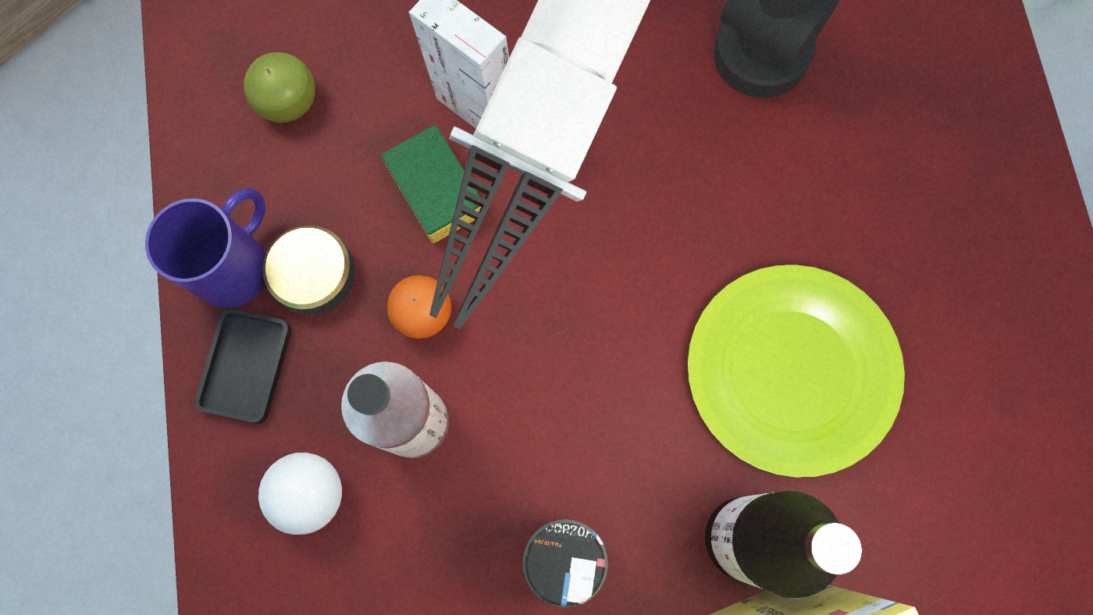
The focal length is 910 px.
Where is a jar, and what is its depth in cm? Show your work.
Position in the image: (565, 563)
Edge pixels: (534, 532), (595, 593)
Span in pixels = √((595 - 534)² + (593 - 532)²) = 86 px
Physical span ≈ 6.6 cm
Distance from the camera = focal length × physical span / span in pixels = 910 × 6.6 / 86 = 69.8 cm
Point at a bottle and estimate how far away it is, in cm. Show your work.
Position in the image: (781, 542)
Edge pixels: (765, 589), (801, 492)
Span in pixels = √((801 - 765)² + (589 - 492)²) = 103 px
Physical span ≈ 7.4 cm
Distance from the camera = focal length × physical span / span in pixels = 910 × 7.4 / 103 = 65.4 cm
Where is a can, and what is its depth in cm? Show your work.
Position in the image: (309, 270)
Edge pixels: (276, 238), (341, 302)
Span in pixels = √((341 - 276)² + (302 - 238)²) = 91 px
Physical span ≈ 9.0 cm
Distance from the camera = focal length × physical span / span in pixels = 910 × 9.0 / 91 = 90.0 cm
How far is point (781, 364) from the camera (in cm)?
88.2
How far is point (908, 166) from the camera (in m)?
0.928
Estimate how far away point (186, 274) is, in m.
0.902
